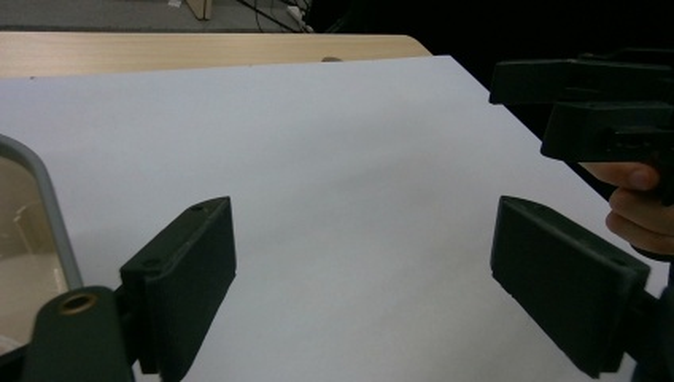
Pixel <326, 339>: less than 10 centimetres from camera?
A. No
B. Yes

A.

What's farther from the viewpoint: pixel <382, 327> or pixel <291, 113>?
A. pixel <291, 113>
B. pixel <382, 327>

A.

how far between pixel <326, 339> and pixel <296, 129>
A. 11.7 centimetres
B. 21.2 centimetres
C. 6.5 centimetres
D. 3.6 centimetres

B.

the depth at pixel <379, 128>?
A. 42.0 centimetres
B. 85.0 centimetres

A.

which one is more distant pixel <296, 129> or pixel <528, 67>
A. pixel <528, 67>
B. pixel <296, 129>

B.

